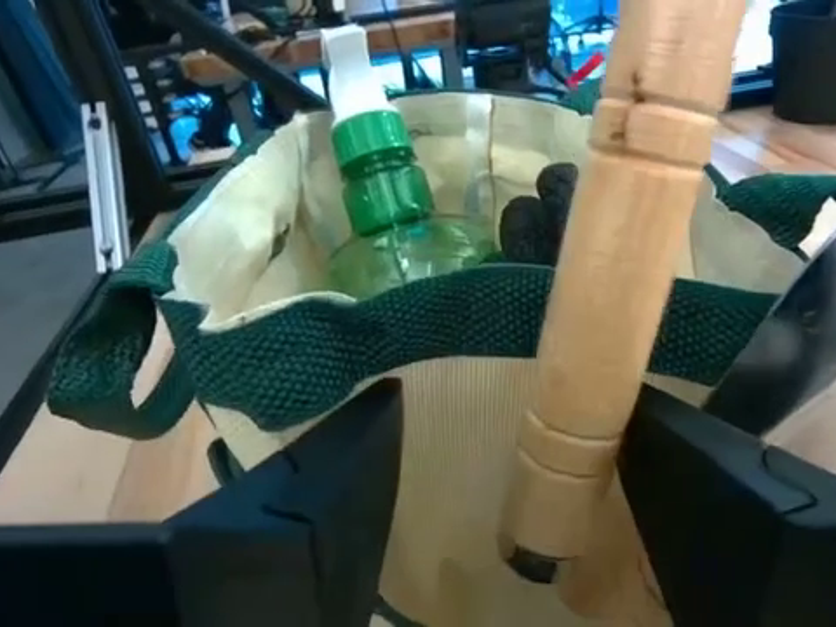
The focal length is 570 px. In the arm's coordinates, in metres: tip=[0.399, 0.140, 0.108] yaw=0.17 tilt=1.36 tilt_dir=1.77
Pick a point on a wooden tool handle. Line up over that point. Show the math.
Wooden tool handle: at (666, 84)
Where the gripper would land: (519, 406)
Gap right in the picture ≈ 0.025 m
Gap up in the picture ≈ -0.006 m (as if seen from straight overhead; perspective puts the point's pixel above the landing spot)
Picture right, in the arm's axes = (cos(yaw), sin(yaw)) = (cos(0.17), sin(0.17)) = (0.986, 0.169)
Picture up, in the arm's axes = (-sin(yaw), cos(yaw)) = (-0.169, 0.986)
Move = gap right · picture right + gap up · picture up = 0.025 · (0.986, 0.169) + (-0.006) · (-0.169, 0.986) = (0.026, -0.002) m
Target = tip + move = (0.399, 0.140) + (0.026, -0.002) = (0.425, 0.138) m
Distance to move = √(0.026² + (-0.002)²) = 0.026 m
Lined up already (within 0.02 m)? 0.026 ≥ 0.02, so no
